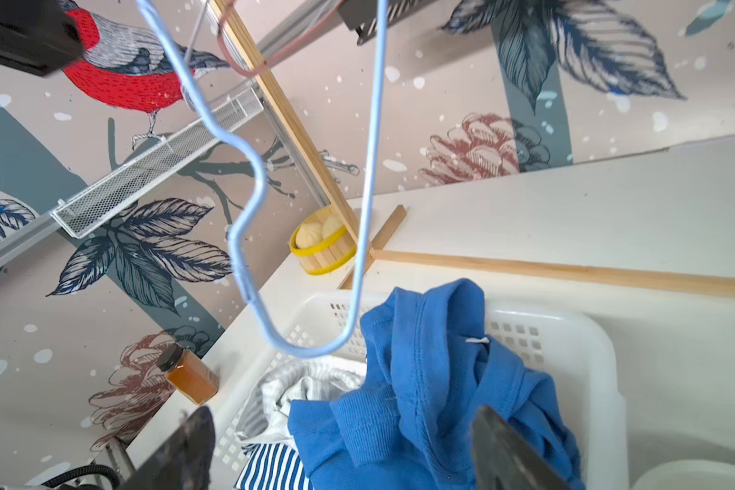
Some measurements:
How far does the hand need to go straight ahead to be even with the basket located at 574,342? (Unit: metres) Leave out the unit.
0.125
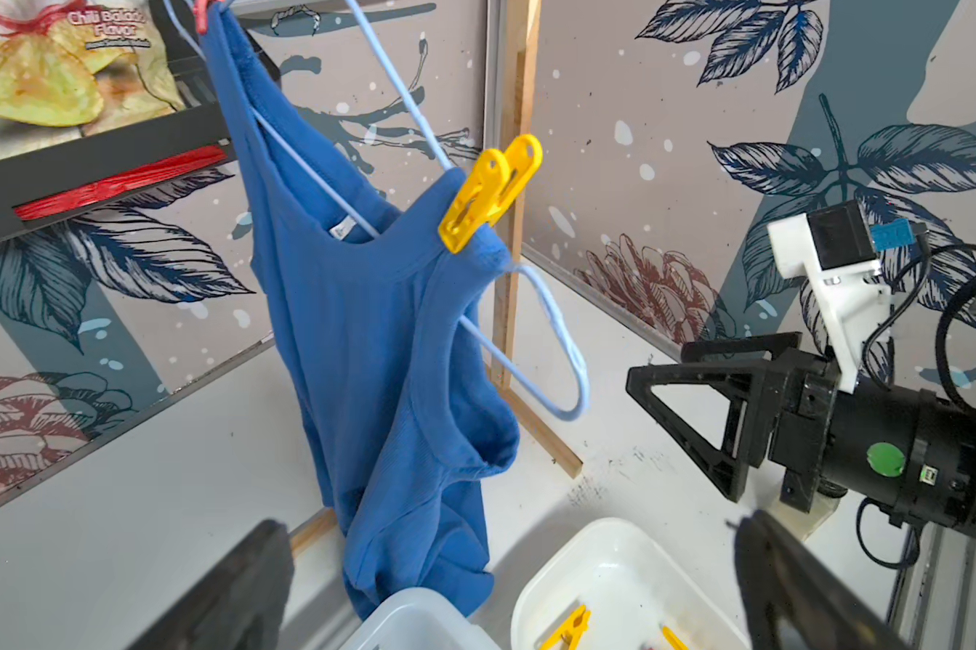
How far does the hand need to go straight ahead to be even with the yellow clothespin? (Unit: metres) Leave out the unit.
0.099
